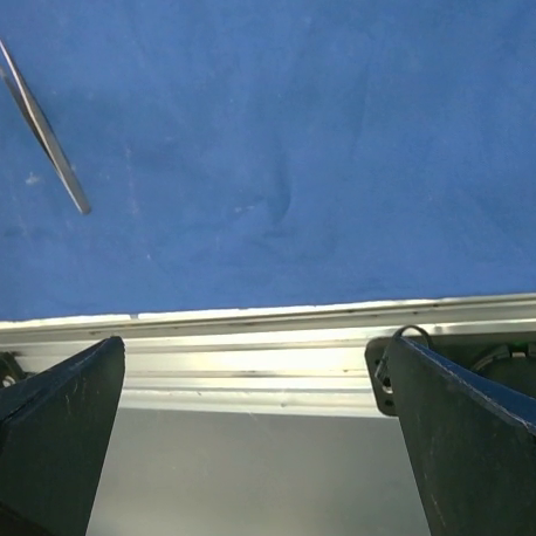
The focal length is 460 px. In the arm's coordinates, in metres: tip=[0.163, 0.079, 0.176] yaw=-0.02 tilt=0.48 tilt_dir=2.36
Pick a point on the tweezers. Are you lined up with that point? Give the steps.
Tweezers: pixel (35, 119)
Spot straight below the gripper: (353, 186)
Offset right in the picture ≈ -0.226 m
Offset up in the picture ≈ 0.025 m
Picture right, in the arm's axes = (cos(yaw), sin(yaw)) = (cos(-0.02), sin(-0.02)) = (1.000, -0.020)
Picture up, in the arm's axes = (-sin(yaw), cos(yaw)) = (0.020, 1.000)
Move = offset right * picture right + offset up * picture up = -0.226 * (1.000, -0.020) + 0.025 * (0.020, 1.000) = (-0.226, 0.030) m
Goal = tip + move = (0.163, 0.079) + (-0.226, 0.030) = (-0.063, 0.109) m
Length of the move = sqrt((-0.226)^2 + 0.030^2) = 0.228 m
Lined up (within 0.02 m)? 0.228 >= 0.02, so no
